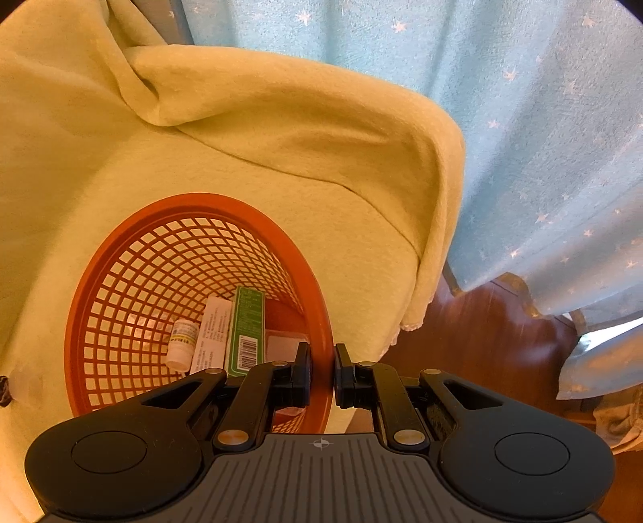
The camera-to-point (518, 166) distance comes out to 13.6 inches.
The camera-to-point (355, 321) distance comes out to 12.6 inches.
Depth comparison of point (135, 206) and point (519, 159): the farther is point (135, 206).
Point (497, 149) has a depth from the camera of 14.9 inches.
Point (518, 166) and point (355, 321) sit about 13.9 inches from each other.
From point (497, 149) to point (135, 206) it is 24.1 inches.
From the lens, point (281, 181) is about 14.8 inches away.
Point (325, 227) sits 14.0 inches from the camera.
